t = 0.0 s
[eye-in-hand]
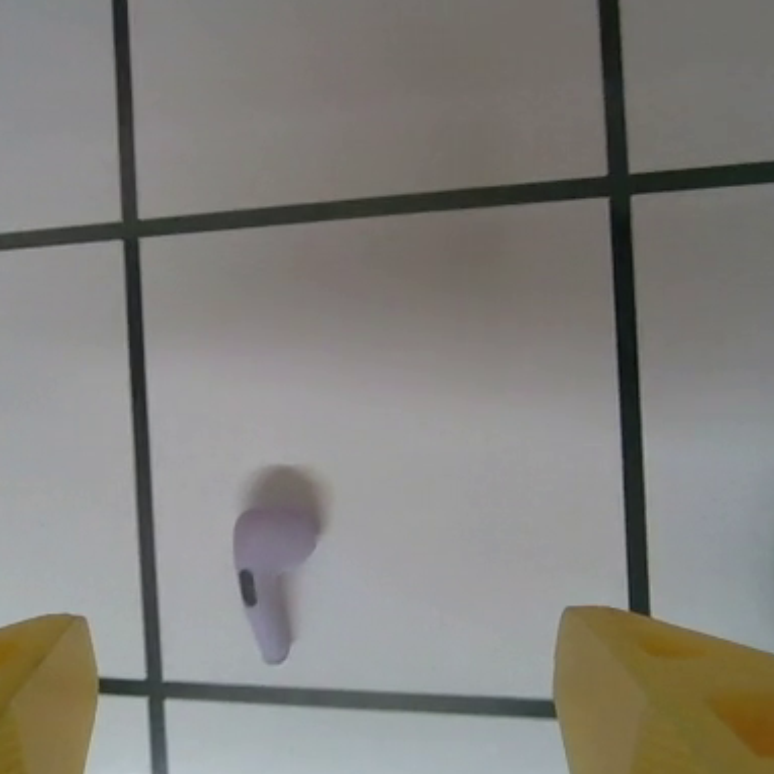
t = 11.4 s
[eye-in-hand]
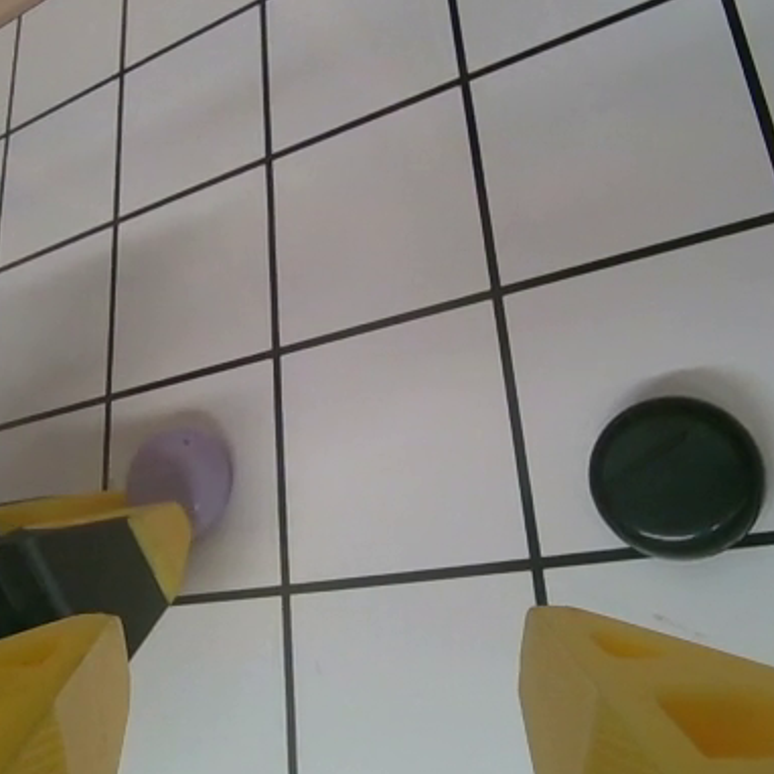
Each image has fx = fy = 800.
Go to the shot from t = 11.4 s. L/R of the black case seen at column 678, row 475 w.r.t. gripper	right
